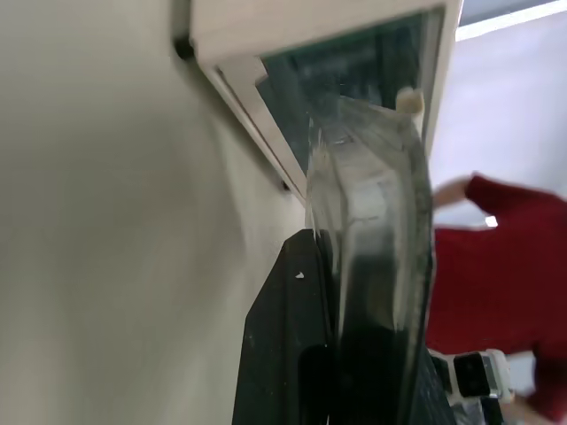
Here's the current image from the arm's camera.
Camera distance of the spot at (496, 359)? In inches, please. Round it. 14 in or so.
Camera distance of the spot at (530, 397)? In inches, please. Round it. 35 in or so.
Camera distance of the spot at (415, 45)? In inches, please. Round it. 10 in or so.
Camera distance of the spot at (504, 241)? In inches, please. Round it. 37 in or so.
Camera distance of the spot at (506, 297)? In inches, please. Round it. 36 in or so.
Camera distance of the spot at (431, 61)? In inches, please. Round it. 11 in or so.
